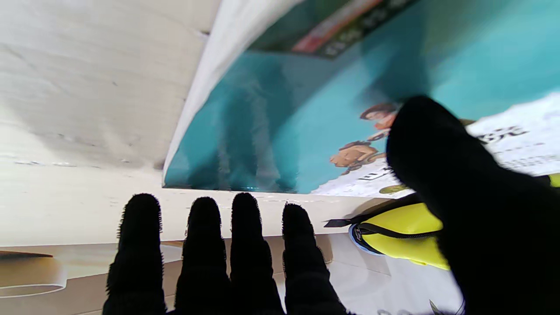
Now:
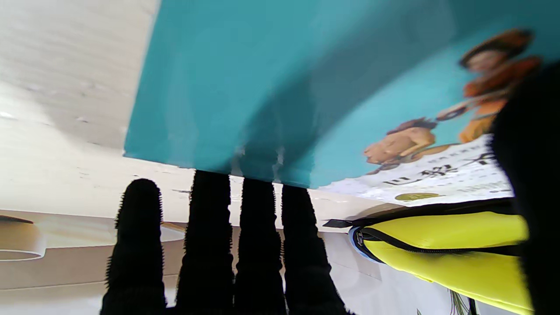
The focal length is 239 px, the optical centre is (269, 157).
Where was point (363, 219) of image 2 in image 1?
[359, 216]
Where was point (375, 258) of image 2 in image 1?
[374, 250]
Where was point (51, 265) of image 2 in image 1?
[73, 295]
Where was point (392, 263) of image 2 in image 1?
[389, 252]
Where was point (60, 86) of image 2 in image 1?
[115, 141]
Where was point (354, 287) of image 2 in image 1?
[364, 285]
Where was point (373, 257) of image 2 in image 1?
[373, 250]
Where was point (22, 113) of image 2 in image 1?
[80, 161]
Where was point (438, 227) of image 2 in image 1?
[421, 214]
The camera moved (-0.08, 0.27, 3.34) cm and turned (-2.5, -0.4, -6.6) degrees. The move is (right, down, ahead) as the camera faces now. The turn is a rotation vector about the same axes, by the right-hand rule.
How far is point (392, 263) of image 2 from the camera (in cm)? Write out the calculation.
Same point in image 1: (389, 252)
Lens distortion: small
Without the rotation = (389, 252) rotated by (2.5, 0.4, 6.6) degrees = (378, 253)
Shift in x = 378 − 392 = -14 px
Pixels from centre = 378 − 269 = 109 px
Depth = (focal length × move right − pixels from centre × move ahead) / shift = (239 × (-0.08) − 109 × 3.34) / (-14) = (-19.12 − 364.06) / (-14) = -383.18 / (-14) = 27.4 cm
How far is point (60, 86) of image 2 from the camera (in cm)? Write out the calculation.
Same point in image 1: (115, 141)
Lens distortion: small
Without the rotation = (115, 141) rotated by (2.5, 0.4, 6.6) degrees = (120, 113)
Shift in x = 120 − 60 = 60 px
Pixels from centre = 120 − 269 = -149 px
Depth = (focal length × move right − pixels from centre × move ahead) / shift = (239 × (-0.08) − (-149) × 3.34) / 60 = (-19.12 − (-497.66)) / 60 = 478.54 / 60 = 8.0 cm
